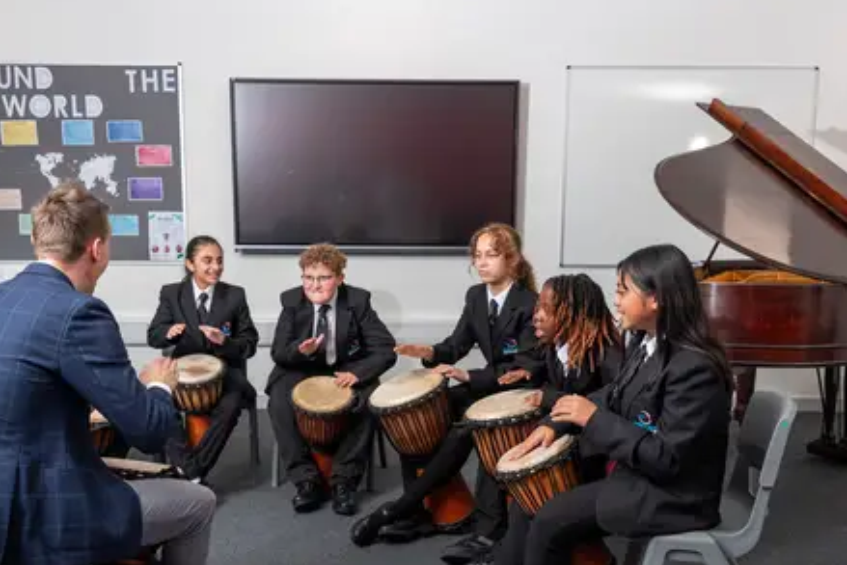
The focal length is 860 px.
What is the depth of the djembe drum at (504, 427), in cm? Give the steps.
Edges: (537, 391), (479, 458)
Real size ≈ 29.2 cm
Size in pixels = √((537 - 479)² + (458 - 391)²) = 89 px
Depth = focal length · real size / size in pixels = 860 · 29.2 / 89 = 282.2 cm
